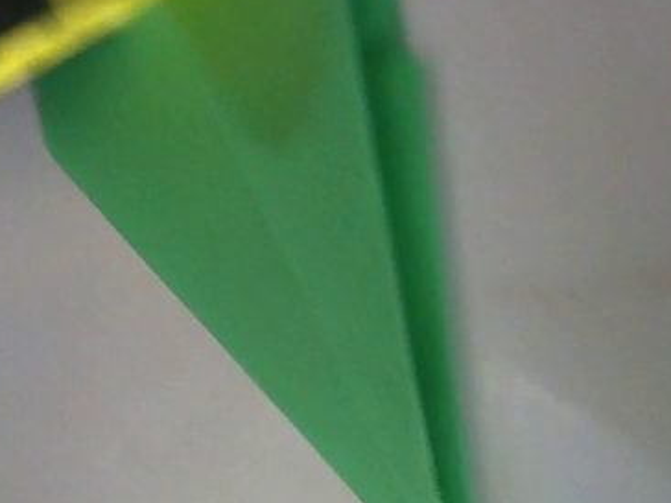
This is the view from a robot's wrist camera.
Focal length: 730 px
Prompt: Looking at this photo, what's the depth of the point at (85, 6)?
[a] 10.2 centimetres [b] 6.1 centimetres
Response: [a] 10.2 centimetres

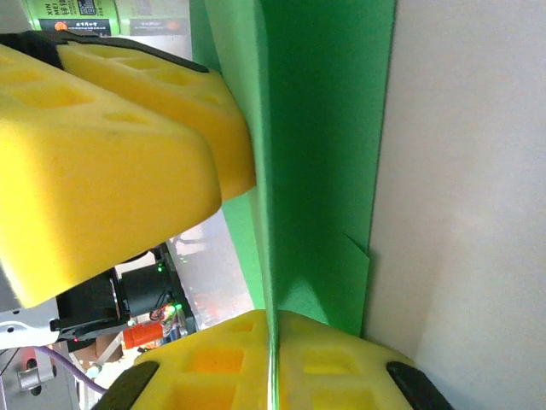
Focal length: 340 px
Prompt: Looking at this photo, what's the depth of the point at (314, 246)?
[a] 8.1 centimetres [b] 15.7 centimetres
Response: [a] 8.1 centimetres

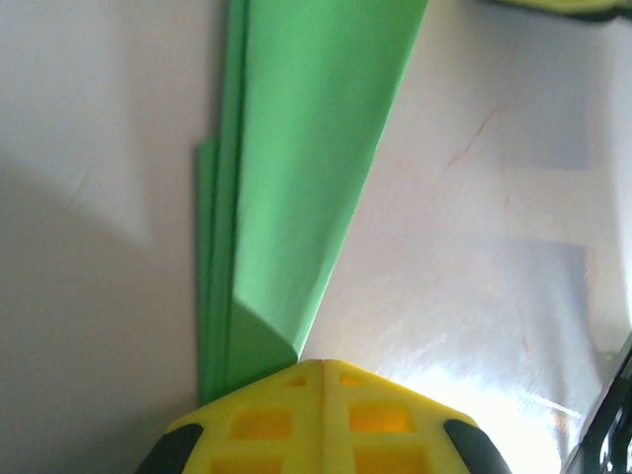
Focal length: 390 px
Prompt: Looking at this photo, what's the depth of the point at (121, 32)?
[a] 3.8 centimetres [b] 9.9 centimetres [c] 2.3 centimetres [d] 6.1 centimetres
Response: [d] 6.1 centimetres

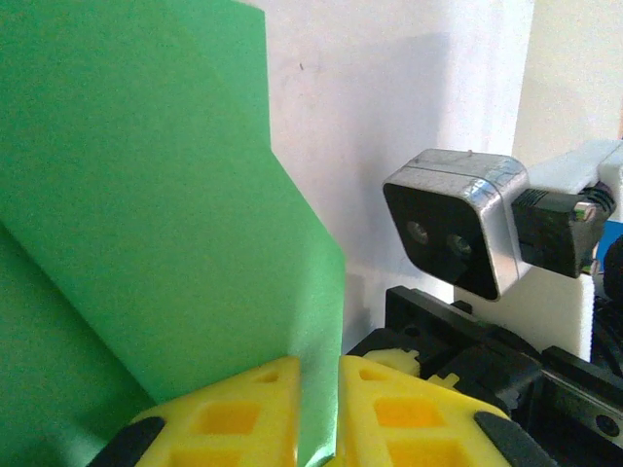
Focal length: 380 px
Prompt: Looking at this photo, what's the depth of the point at (376, 375)?
[a] 3.7 centimetres [b] 8.0 centimetres [c] 1.7 centimetres [d] 0.8 centimetres
Response: [b] 8.0 centimetres

